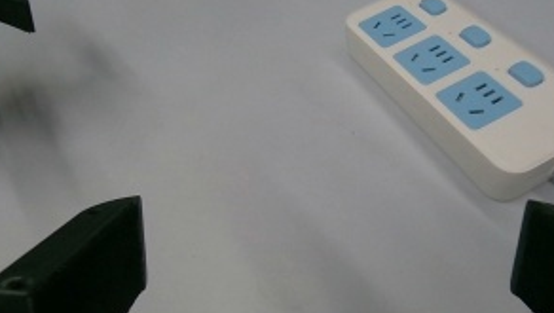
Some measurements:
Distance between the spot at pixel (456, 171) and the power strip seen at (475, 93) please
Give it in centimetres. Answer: It's about 4.5 centimetres.
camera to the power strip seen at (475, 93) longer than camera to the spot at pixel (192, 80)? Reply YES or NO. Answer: NO
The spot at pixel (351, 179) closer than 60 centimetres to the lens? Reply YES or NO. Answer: YES
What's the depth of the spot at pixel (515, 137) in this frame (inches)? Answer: About 8.2 inches.
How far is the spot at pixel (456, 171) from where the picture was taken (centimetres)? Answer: Close to 23.6 centimetres.
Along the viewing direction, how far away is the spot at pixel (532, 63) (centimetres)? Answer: Estimated at 23.6 centimetres.
